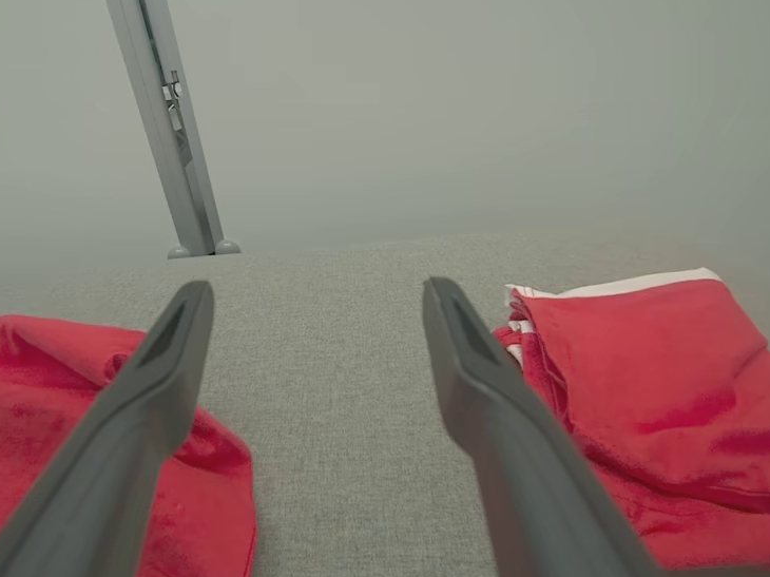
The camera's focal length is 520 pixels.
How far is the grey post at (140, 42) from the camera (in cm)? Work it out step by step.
Actual size ≈ 7.4 cm
Edge pixels: (120, 48), (174, 33)
Size in pixels = √((174 - 120)² + (48 - 33)²) = 56 px
Distance from the camera = focal length · actual size / size in pixels = 520 · 7.4 / 56 = 68.7 cm
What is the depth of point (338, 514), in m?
0.240
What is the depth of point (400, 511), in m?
0.239
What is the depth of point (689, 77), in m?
0.625
